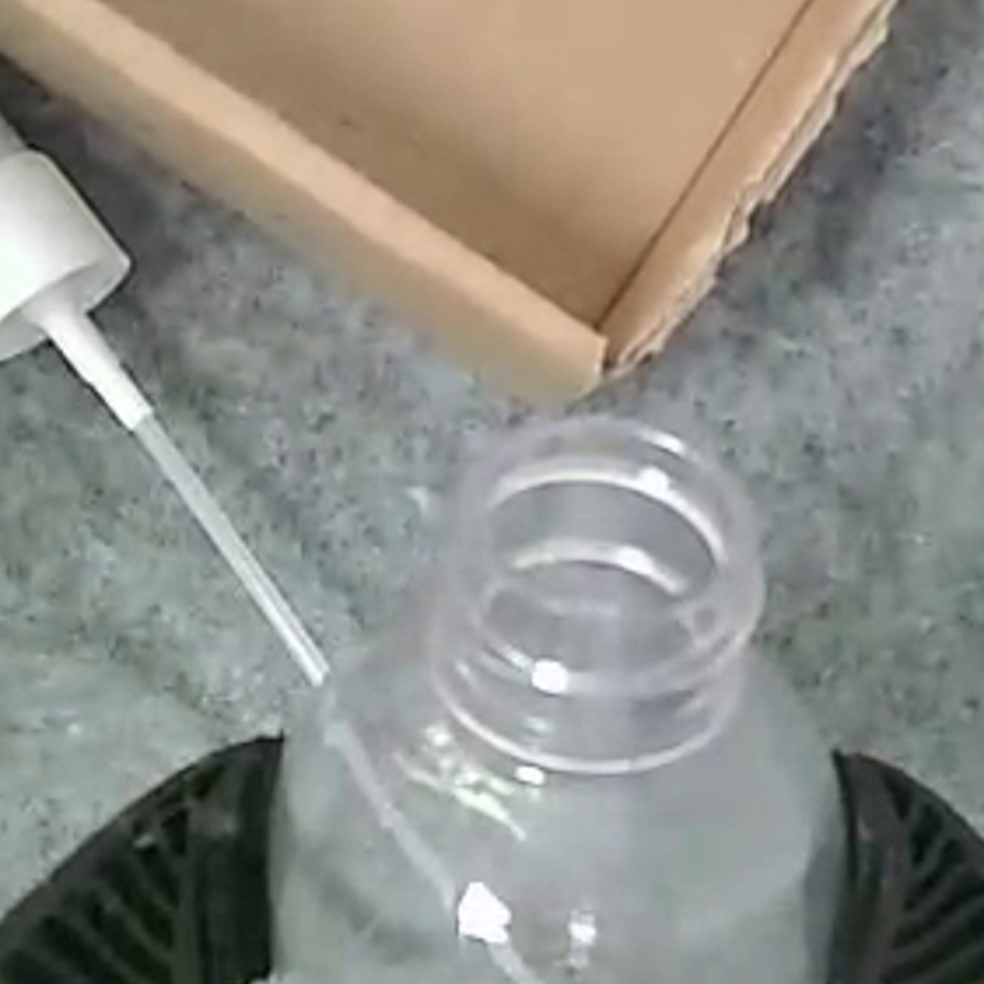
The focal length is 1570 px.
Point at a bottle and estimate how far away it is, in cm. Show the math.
Location: (646, 933)
Opposite edges: (274, 903), (835, 903)
Size in the image = 835 − 274 = 561 px
Real size ≈ 4.5 cm
Depth = focal length × real size / size in the image = 1570 × 4.5 / 561 = 12.6 cm
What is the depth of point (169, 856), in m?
0.11
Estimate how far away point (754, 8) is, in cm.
21.5
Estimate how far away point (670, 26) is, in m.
0.21
